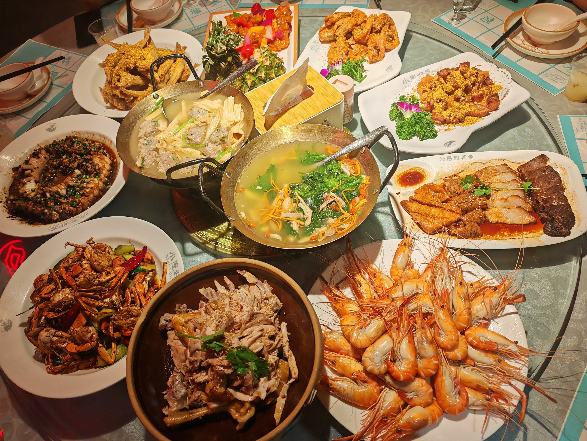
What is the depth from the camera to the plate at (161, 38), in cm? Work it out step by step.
Edge pixels: (77, 102), (193, 37)
Real size across the view ≈ 31.6 cm
Size in pixels = √((193 - 77)² + (102 - 37)²) = 133 px
Focal length ≈ 460 px
Depth = focal length · real size / size in pixels = 460 · 31.6 / 133 = 109.3 cm
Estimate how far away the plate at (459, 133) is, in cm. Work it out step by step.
Edge pixels: (370, 130), (500, 68)
Real size across the view ≈ 28.6 cm
Size in pixels = √((500 - 370)² + (130 - 68)²) = 144 px
Depth = focal length · real size / size in pixels = 460 · 28.6 / 144 = 91.4 cm
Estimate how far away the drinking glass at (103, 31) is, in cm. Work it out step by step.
Edge pixels: (90, 33), (115, 21)
Real size across the view ≈ 7.5 cm
Size in pixels = √((115 - 90)² + (33 - 21)²) = 28 px
Depth = focal length · real size / size in pixels = 460 · 7.5 / 28 = 123.2 cm
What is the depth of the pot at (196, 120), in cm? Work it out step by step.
Edge pixels: (117, 133), (249, 133)
Real size across the view ≈ 26.0 cm
Size in pixels = 249 - 117 = 132 px
Depth = focal length · real size / size in pixels = 460 · 26.0 / 132 = 90.6 cm
